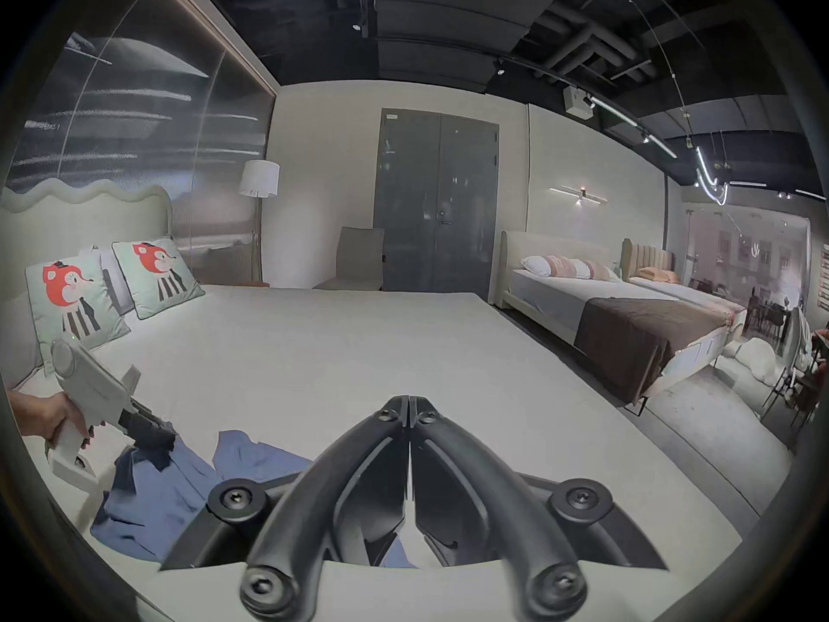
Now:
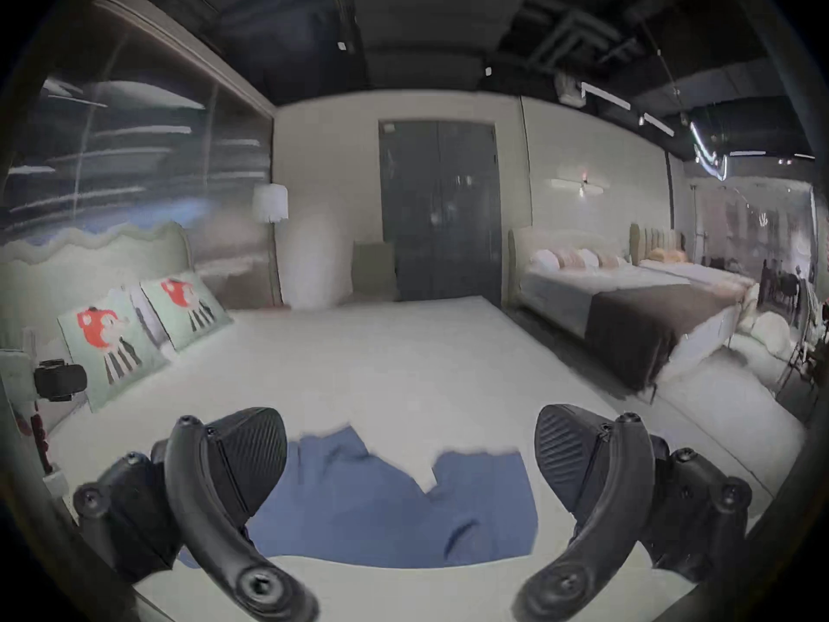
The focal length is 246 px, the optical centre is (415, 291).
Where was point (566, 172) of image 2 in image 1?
[564, 182]
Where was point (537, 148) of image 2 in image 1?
[538, 154]
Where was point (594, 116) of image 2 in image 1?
[598, 131]
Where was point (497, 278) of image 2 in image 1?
[486, 278]
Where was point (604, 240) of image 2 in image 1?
[597, 252]
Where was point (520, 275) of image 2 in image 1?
[509, 277]
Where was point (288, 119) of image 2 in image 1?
[290, 98]
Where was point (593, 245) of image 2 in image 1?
[586, 255]
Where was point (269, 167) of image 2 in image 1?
[264, 145]
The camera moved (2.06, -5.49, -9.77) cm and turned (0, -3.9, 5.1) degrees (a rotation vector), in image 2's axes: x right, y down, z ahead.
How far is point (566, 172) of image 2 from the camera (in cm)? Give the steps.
Same point in image 1: (564, 182)
Lens distortion: too large to triangulate
Depth by eye ≈ 272.9 cm
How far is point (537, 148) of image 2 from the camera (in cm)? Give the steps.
Same point in image 1: (538, 154)
Lens distortion: too large to triangulate
Depth by eye ≈ 264.3 cm
